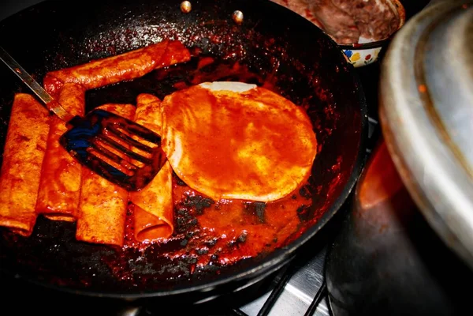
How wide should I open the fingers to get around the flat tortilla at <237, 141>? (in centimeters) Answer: Approximately 13.9 cm.
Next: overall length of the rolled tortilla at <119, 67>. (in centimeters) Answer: Approximately 14.3 cm.
